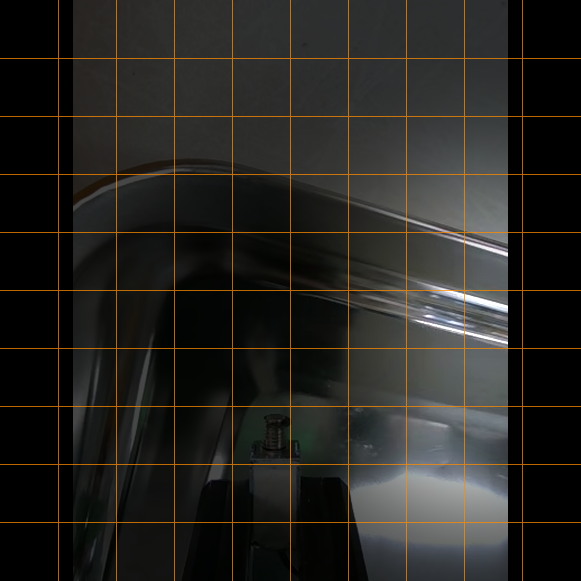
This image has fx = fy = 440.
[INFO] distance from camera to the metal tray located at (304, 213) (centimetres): 8
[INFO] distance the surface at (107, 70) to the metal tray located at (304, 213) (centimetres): 6
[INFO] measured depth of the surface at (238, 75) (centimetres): 10
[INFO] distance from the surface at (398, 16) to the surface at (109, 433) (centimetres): 13
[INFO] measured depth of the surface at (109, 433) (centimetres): 12
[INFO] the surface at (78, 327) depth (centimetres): 9
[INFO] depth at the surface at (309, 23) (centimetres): 10
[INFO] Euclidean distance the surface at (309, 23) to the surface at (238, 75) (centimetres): 2
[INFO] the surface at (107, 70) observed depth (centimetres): 10
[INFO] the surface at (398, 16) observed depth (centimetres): 10
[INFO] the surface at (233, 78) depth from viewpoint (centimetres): 10
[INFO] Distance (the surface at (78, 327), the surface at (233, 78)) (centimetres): 7
